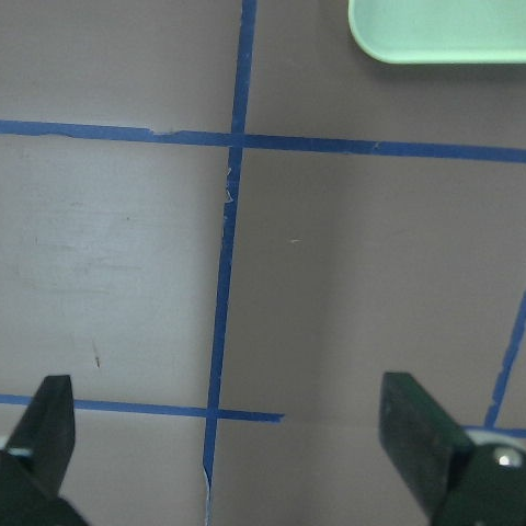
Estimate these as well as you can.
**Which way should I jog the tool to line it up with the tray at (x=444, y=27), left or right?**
My answer: right.

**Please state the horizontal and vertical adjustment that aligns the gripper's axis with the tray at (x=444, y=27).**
Move 15.3 centimetres to the right and 15.3 centimetres up.

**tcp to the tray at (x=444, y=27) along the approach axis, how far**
Estimated 22.0 centimetres.

